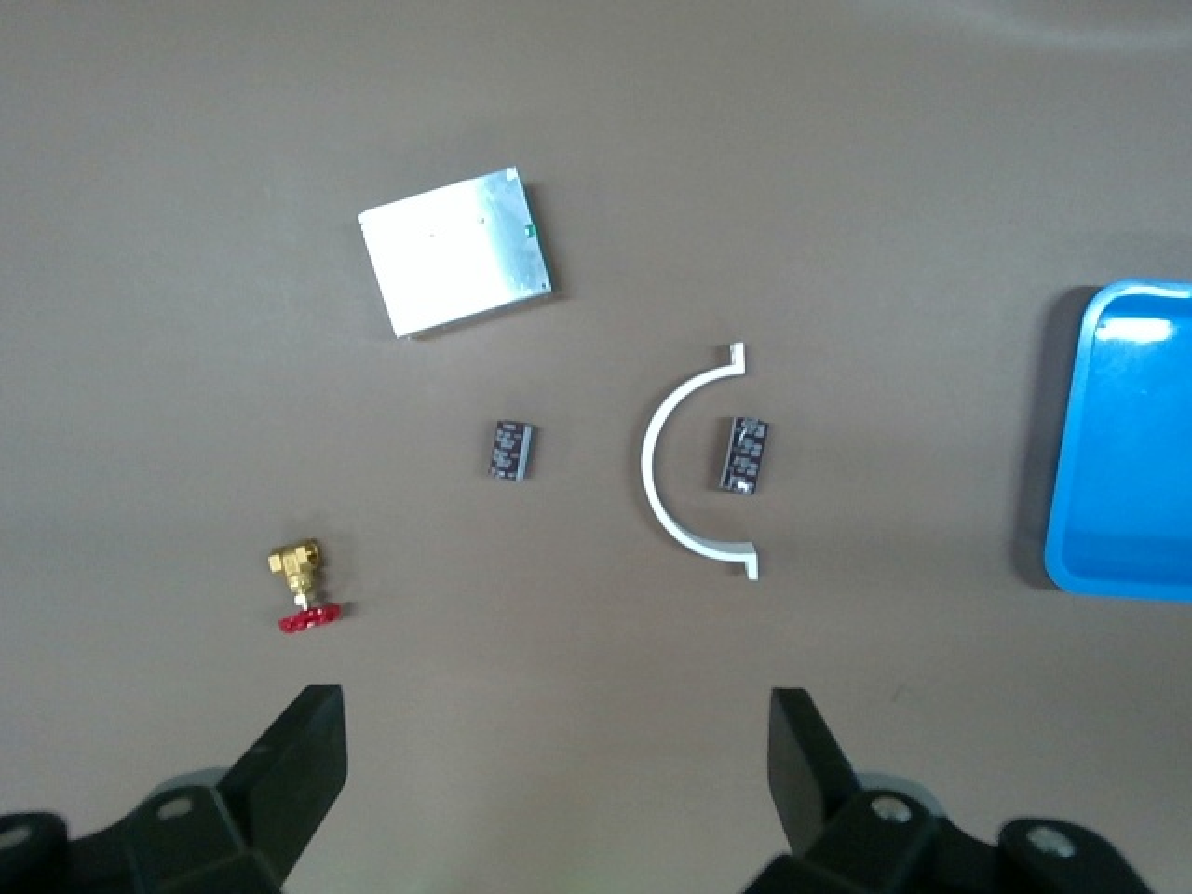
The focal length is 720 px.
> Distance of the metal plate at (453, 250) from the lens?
0.57 m
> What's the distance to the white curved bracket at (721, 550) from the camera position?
0.61 m
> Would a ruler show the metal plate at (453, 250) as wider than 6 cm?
yes
